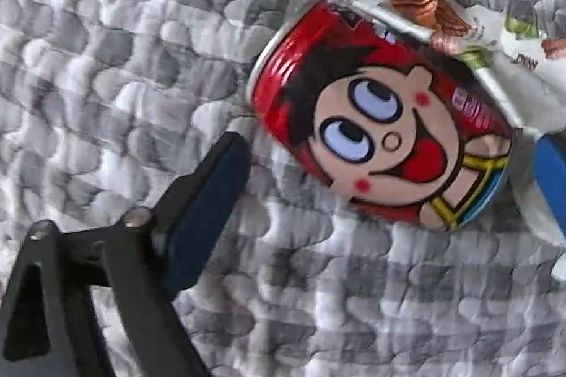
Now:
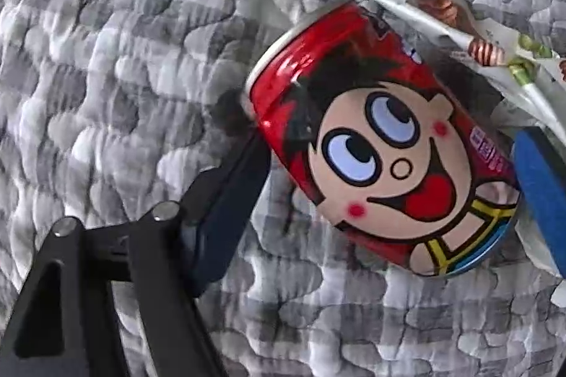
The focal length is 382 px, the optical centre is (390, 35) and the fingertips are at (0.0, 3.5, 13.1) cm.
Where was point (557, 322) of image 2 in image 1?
[558, 298]
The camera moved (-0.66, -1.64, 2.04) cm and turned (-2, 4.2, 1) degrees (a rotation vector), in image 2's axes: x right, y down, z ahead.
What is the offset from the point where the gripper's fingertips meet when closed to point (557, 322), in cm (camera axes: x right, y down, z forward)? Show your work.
Same point in image 1: (558, 298)
Lens distortion: too large to triangulate
Depth by eye: about 13.6 cm
Right of the camera: about 8.3 cm
Down from the camera: about 14.3 cm
From the fingertips = (right, down, depth) - fingertips = (8.3, 14.3, 13.6) - (0.0, 3.5, 13.1) = (8.3, 10.8, 0.5) cm
Would the fingertips close on that exact spot? no
